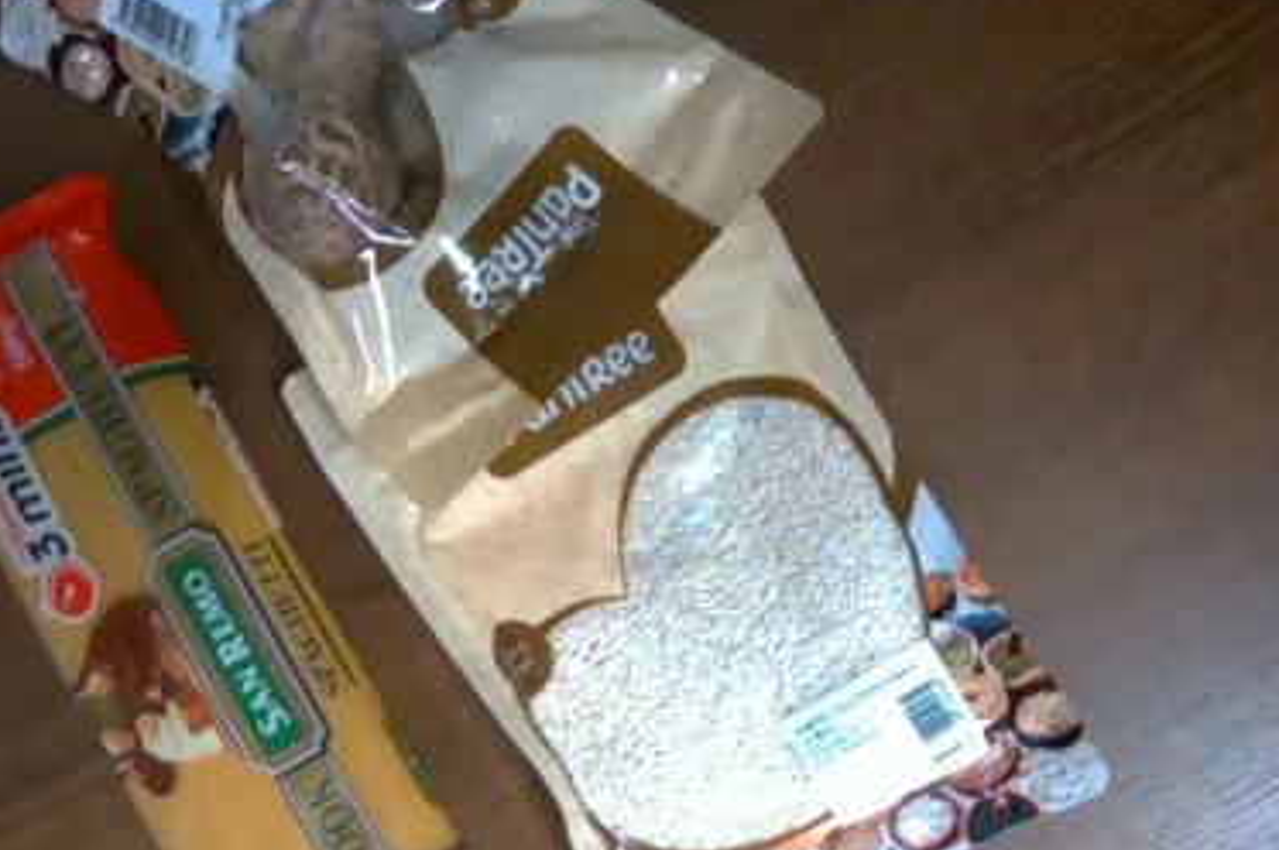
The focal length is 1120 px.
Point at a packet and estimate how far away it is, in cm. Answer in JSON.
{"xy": [25, 341], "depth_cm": 34.2}
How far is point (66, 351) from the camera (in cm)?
34.2
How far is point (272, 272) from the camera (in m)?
0.33
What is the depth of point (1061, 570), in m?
0.34
